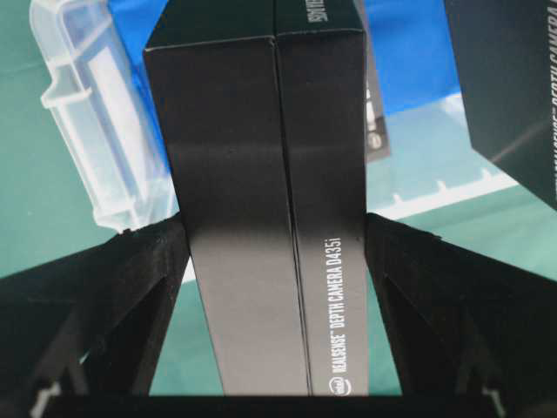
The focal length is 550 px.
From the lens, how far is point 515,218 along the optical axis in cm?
56.4

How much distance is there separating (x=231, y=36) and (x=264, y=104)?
0.02m

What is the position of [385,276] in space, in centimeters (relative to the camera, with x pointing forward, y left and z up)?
(14.2, -3.0, -1.8)

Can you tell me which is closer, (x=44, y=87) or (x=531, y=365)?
(x=531, y=365)

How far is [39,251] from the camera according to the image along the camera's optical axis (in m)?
0.51

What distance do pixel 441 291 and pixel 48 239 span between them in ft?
1.54

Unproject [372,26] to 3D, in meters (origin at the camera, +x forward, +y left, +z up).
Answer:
(0.403, -0.074, 0.130)

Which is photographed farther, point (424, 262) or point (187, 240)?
point (187, 240)

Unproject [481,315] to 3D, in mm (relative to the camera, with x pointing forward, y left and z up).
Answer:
(90, -35, -18)

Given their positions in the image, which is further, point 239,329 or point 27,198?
point 27,198

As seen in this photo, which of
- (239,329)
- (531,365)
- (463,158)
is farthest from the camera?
(463,158)

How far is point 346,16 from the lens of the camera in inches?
5.18

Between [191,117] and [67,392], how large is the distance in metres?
0.07

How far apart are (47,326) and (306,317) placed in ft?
0.33

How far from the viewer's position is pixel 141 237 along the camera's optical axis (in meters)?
0.14

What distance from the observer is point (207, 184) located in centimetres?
14.9

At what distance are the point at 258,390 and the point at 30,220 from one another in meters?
0.38

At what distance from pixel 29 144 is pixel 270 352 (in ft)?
1.20

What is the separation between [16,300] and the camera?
95mm

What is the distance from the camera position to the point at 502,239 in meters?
0.57

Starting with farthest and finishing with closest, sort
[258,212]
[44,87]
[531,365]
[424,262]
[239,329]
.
[44,87]
[239,329]
[258,212]
[424,262]
[531,365]

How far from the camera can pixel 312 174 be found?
5.79 inches

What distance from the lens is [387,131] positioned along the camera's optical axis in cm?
42.7
